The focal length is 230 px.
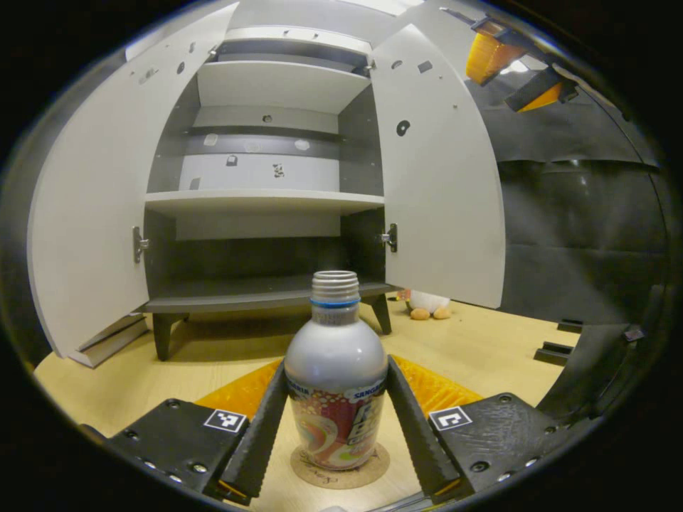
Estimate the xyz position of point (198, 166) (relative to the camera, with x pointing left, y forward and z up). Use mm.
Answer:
(390, 486, 279)

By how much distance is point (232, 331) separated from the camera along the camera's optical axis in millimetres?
458

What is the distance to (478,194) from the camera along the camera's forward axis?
0.242 m

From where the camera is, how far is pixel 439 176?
0.300 m

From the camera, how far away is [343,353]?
97 millimetres

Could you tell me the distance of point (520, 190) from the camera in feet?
2.246

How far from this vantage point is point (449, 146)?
0.886 feet

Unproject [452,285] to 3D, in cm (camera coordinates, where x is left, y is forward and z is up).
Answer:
(-15.7, 29.2, -4.7)

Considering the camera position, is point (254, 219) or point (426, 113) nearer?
point (426, 113)

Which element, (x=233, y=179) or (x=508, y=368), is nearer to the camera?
(x=508, y=368)

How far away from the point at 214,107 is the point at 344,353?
2.621 ft

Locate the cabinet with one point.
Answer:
[262, 205]

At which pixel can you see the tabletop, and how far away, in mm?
[496,351], 327 mm

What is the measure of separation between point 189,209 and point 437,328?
613mm

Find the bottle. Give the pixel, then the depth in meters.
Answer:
[336,384], 0.090 meters

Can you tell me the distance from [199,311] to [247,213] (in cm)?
29.9

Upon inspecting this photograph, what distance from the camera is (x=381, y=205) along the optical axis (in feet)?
1.448

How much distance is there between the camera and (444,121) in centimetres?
26.7

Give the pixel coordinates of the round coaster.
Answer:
[342, 478]

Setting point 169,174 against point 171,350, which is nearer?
point 171,350

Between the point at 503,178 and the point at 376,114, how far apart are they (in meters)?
0.685
